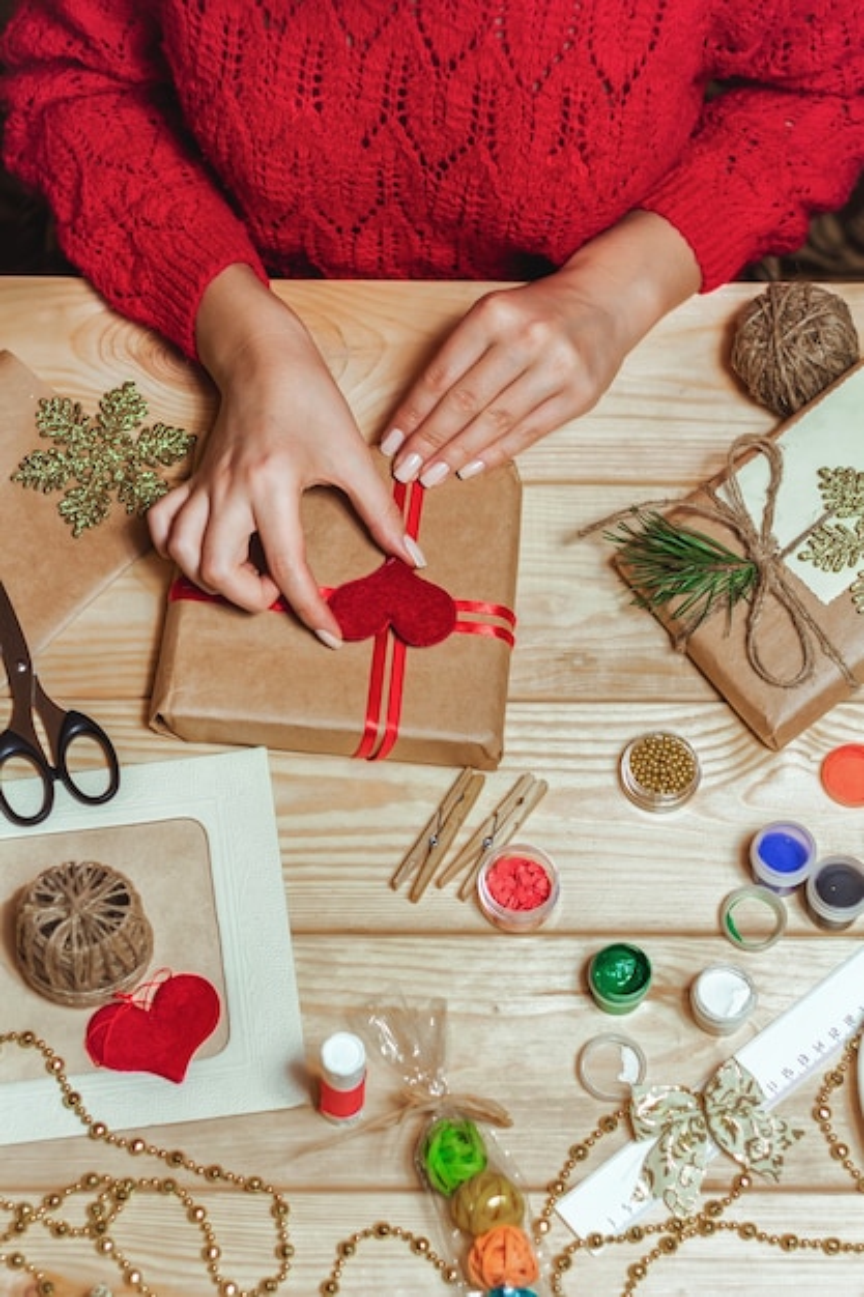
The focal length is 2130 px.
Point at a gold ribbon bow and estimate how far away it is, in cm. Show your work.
Pixel: (701, 1130)
Edges: (647, 1155), (780, 1117)
Span in pixels = √((780 − 647)² + (1155 − 1117)²) = 138 px
Physical span ≈ 6.3 cm
Distance from the camera = focal length × physical span ÷ span in pixels = 2130 × 6.3 ÷ 138 = 97.2 cm
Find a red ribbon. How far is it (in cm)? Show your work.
Pixel: (390, 645)
Edges: (170, 595), (506, 608)
Span in pixels = √((506 − 170)² + (608 − 595)²) = 336 px
Physical span ≈ 16.7 cm
Distance from the camera = focal length × physical span ÷ span in pixels = 2130 × 16.7 ÷ 336 = 105.9 cm
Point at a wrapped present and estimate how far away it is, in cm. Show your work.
Pixel: (388, 635)
Edges: (152, 722), (512, 581)
Span in pixels = √((512 − 152)² + (722 − 581)²) = 387 px
Physical span ≈ 19.2 cm
Distance from the camera = focal length × physical span ÷ span in pixels = 2130 × 19.2 ÷ 387 = 105.7 cm
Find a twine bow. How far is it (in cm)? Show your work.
Pixel: (761, 562)
Edges: (711, 485), (809, 678)
Span in pixels = √((809 − 711)² + (678 − 485)²) = 216 px
Physical span ≈ 10.8 cm
Distance from the camera = focal length × physical span ÷ span in pixels = 2130 × 10.8 ÷ 216 = 106.5 cm
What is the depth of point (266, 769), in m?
1.07
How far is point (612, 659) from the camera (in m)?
1.09
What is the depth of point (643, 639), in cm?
108.9
